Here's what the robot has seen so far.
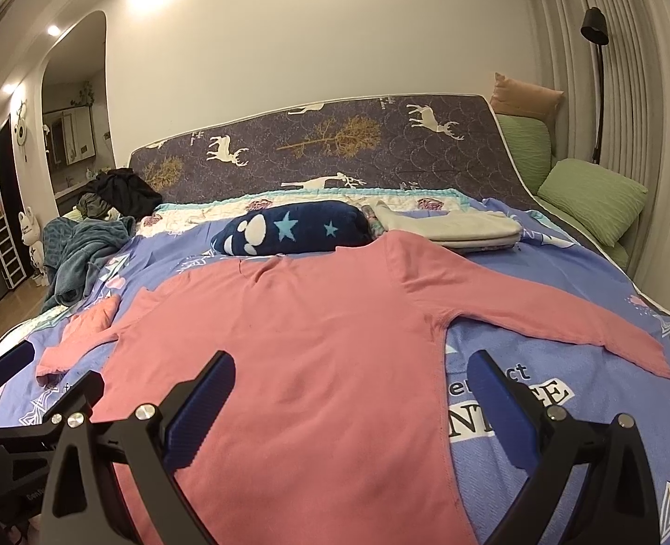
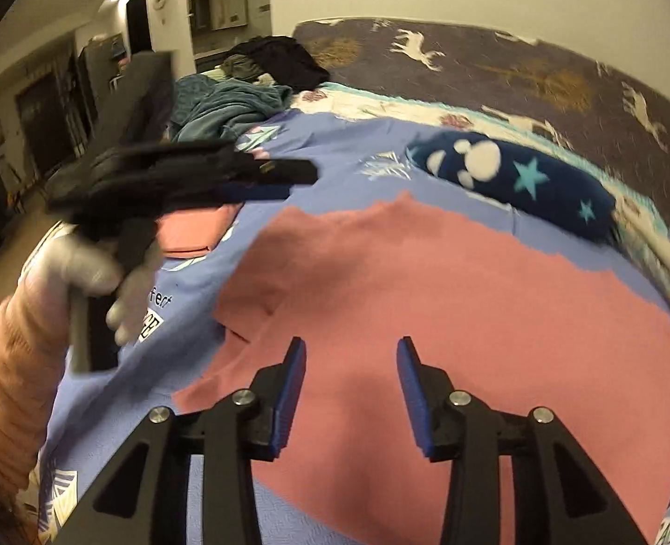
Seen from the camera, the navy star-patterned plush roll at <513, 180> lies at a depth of 331 millimetres.
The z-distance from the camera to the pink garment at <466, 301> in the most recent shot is 204 millimetres.
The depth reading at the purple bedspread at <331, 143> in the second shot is 639 millimetres.
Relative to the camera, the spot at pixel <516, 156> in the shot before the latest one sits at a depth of 1061 millimetres.
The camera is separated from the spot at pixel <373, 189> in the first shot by 977 millimetres.
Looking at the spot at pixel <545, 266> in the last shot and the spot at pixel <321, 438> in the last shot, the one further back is the spot at pixel <545, 266> in the last shot.
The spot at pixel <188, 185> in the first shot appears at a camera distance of 1180 millimetres.
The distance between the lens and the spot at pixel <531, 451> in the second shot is 52 millimetres.
